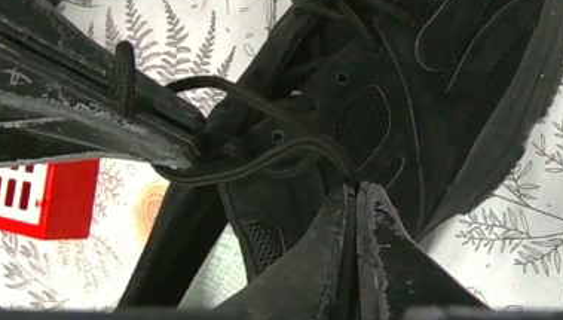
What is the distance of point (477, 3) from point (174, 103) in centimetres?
11.2

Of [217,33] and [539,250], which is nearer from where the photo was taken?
[539,250]

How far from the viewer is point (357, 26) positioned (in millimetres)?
221

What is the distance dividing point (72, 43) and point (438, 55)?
0.120m

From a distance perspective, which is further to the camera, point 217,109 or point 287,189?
point 217,109

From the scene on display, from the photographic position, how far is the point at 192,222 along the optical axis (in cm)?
25.5

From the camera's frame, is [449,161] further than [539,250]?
No

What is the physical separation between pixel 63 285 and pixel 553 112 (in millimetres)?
313

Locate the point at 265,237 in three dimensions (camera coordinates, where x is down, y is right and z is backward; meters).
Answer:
(0.025, -0.005, -0.219)

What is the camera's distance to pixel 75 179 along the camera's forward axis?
0.399 metres

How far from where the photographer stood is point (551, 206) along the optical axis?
0.253m

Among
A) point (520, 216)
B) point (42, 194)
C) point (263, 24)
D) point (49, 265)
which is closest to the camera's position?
point (520, 216)

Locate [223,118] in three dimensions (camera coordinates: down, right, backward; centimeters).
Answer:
(-1.4, -1.9, -22.3)

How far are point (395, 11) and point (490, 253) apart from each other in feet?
0.378

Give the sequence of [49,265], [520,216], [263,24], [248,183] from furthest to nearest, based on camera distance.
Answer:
[49,265], [263,24], [520,216], [248,183]

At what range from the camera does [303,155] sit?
216mm

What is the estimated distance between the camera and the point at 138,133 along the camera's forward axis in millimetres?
186

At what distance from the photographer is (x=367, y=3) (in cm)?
22.6

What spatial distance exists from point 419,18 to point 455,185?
0.217ft

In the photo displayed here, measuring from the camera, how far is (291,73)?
0.231 metres

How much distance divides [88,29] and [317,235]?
0.363 m

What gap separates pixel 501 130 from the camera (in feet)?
0.787

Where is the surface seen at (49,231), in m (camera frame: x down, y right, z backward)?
(0.040, -0.131, -0.390)
